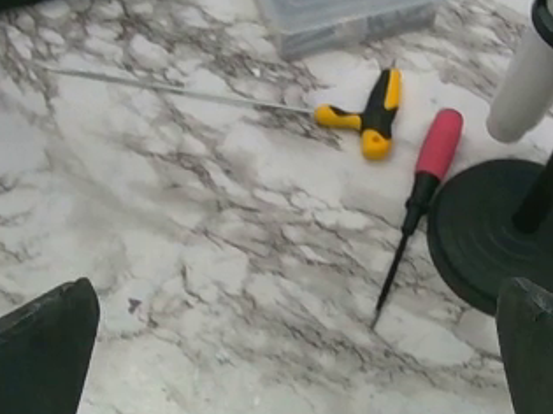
- the spot at pixel (387, 206) distance from the spot at pixel (171, 221) (millimetres): 138
- the spot at pixel (171, 221) camera range (millimetres): 440
- greater camera distance (the spot at pixel (459, 388), the spot at pixel (95, 223)): spot at pixel (95, 223)
- the spot at pixel (95, 223) distance from the spot at pixel (446, 172) (millimetres): 227
- viewer distance to the spot at pixel (387, 206) (millimetres): 444
- camera-to-spot at pixel (446, 172) distance (millimetres): 443
- depth at the spot at pixel (258, 276) (millimetres): 419
